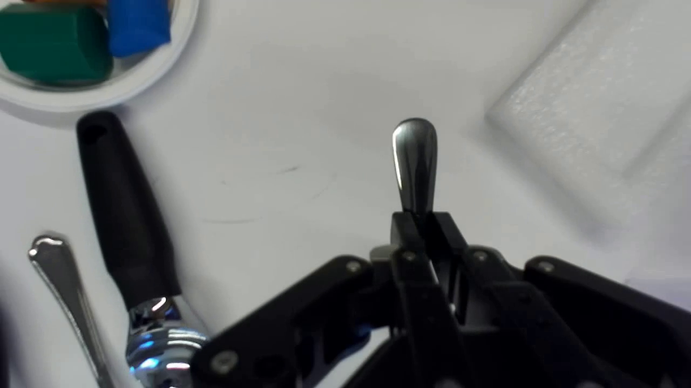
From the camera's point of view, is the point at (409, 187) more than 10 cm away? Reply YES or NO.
YES
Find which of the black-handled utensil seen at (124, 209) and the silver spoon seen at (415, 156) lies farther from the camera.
black-handled utensil
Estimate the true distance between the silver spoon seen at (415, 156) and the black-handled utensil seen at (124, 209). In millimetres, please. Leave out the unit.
167
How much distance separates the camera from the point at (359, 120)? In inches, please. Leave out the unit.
10.4
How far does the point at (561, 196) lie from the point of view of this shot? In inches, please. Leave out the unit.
11.0
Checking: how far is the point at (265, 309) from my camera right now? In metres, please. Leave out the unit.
0.101
